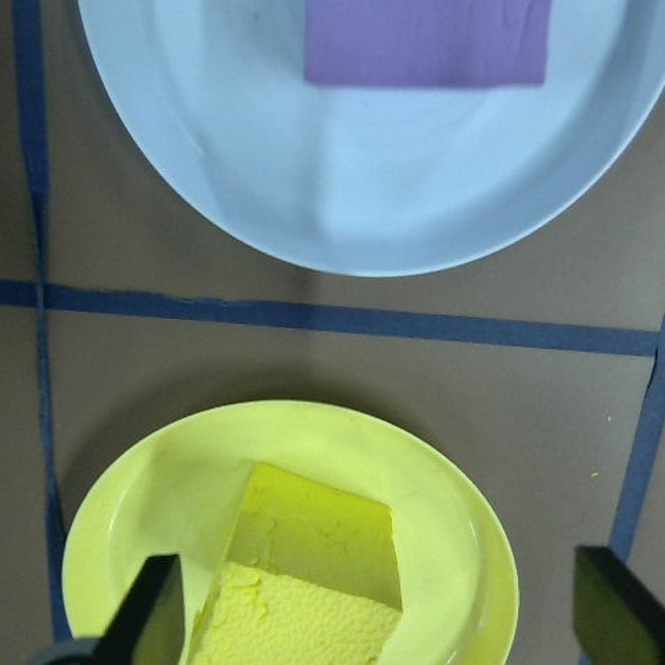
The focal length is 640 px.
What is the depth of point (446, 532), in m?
0.277
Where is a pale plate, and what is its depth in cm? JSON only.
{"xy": [380, 183], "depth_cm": 23.3}
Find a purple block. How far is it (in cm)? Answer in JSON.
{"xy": [475, 56], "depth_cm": 21.6}
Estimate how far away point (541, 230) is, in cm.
24.1
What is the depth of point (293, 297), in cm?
25.2
